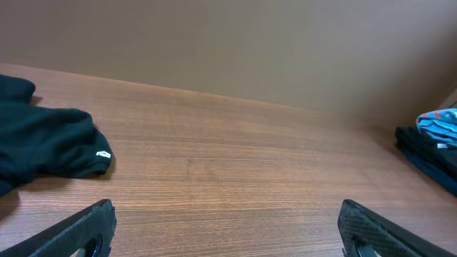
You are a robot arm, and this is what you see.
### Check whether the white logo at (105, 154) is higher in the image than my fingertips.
Yes.

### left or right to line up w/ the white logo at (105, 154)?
Pretty sure it's left.

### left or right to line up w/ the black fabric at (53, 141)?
Pretty sure it's left.

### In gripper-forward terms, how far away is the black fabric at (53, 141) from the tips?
That'd be 17.5 centimeters.

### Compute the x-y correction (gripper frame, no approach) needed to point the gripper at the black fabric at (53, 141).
It's 21.6 centimeters to the left and 6.6 centimeters down.

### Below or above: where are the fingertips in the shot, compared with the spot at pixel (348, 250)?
In the shot, the fingertips are above the spot at pixel (348, 250).

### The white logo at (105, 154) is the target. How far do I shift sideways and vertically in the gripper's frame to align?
Aligning the claw with the white logo at (105, 154) in the end effector's frame takes 16.8 centimeters to the left and 9.7 centimeters down.

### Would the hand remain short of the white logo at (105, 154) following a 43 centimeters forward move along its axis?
No

